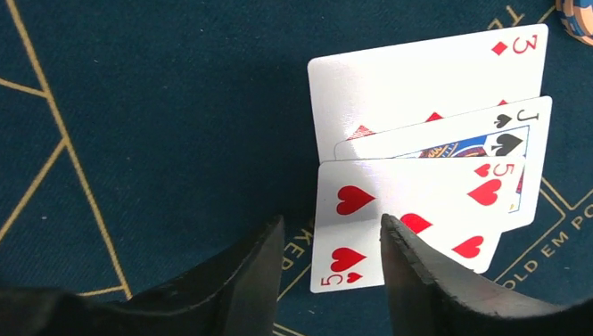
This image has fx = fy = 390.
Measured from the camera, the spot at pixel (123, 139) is 12.8 centimeters away.
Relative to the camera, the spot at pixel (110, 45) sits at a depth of 11.5 centimeters.
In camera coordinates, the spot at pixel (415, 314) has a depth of 8.8 centimeters.
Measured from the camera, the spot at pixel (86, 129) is 12.5 centimeters away.
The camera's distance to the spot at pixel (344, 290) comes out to 17.2 centimeters.
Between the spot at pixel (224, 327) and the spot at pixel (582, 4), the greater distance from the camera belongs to the spot at pixel (582, 4).
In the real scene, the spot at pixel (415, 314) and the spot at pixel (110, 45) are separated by 11.0 centimeters, point to point.
